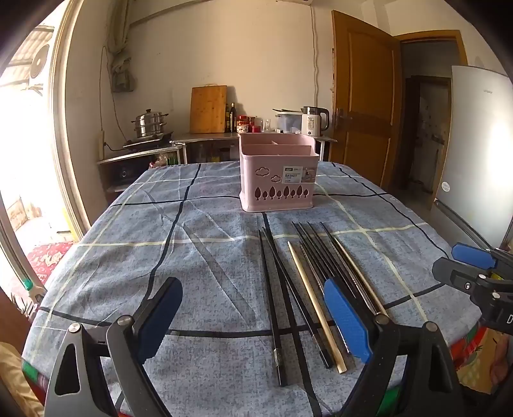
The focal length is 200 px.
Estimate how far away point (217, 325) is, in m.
0.18
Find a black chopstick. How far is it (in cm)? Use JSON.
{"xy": [276, 342], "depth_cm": 16.2}
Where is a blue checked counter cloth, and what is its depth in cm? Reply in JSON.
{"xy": [180, 222], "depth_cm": 34.0}
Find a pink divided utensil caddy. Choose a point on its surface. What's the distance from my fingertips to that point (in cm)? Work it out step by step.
Where the fingertips would meet: pixel (253, 276), depth ≈ 13.1 cm
Pink divided utensil caddy: pixel (278, 164), depth ≈ 33.9 cm
Forward = object depth − fingertip depth = 33.9 − 13.1 = 20.8 cm
Right of the fingertips ≈ 4.4 cm
Down from the fingertips ≈ -14.2 cm
Total distance = √(forward² + right² + down²) = √(20.8² + 4.4² + (-14.2)²) = 25.6 cm
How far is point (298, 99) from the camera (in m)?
1.51
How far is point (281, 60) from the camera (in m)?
1.29
